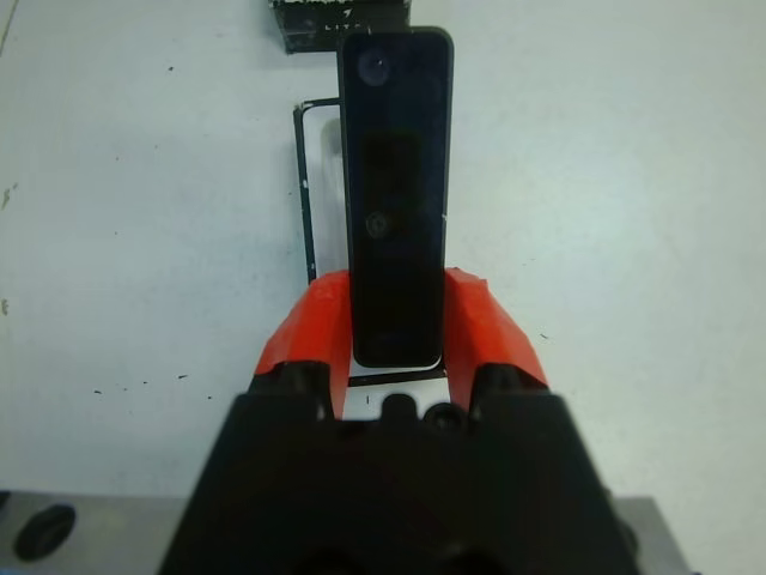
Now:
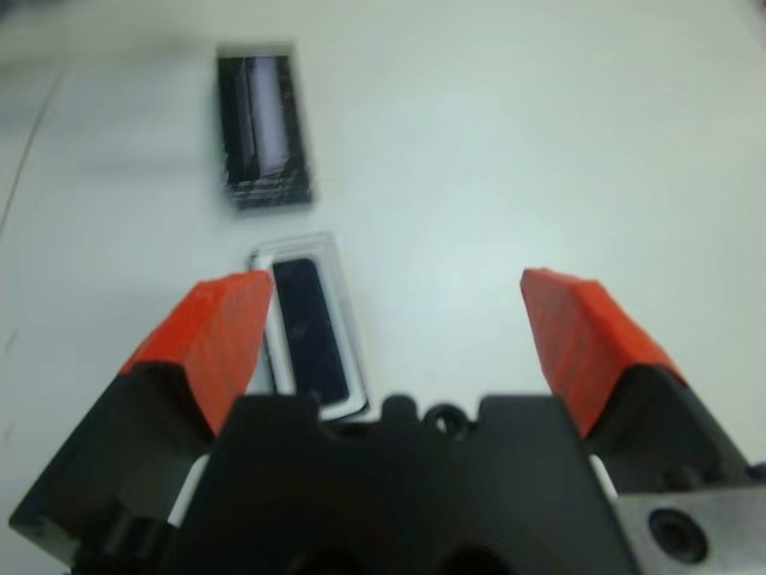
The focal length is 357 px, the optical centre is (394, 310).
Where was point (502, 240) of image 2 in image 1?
[707, 149]
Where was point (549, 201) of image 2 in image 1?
out of view
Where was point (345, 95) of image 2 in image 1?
out of view
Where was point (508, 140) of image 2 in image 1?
out of view
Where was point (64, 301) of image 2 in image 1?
[67, 159]
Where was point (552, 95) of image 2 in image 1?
out of view
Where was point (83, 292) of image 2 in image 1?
[90, 150]
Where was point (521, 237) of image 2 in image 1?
[739, 150]
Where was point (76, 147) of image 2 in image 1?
out of view
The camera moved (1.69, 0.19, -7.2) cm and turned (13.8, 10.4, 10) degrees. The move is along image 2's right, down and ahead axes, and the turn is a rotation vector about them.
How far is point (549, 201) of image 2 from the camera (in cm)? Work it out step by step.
In image 1: out of view, so can't triangulate
Depth: about 28.1 cm
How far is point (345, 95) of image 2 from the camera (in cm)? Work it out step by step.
In image 1: out of view, so can't triangulate
Depth: about 27.8 cm
